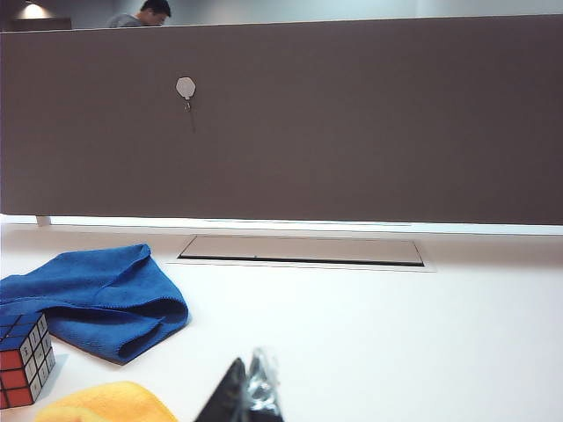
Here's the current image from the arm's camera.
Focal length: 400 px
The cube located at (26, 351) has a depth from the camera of 34 cm.
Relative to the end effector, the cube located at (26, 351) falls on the left.
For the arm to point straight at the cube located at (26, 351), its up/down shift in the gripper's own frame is 20 cm down.
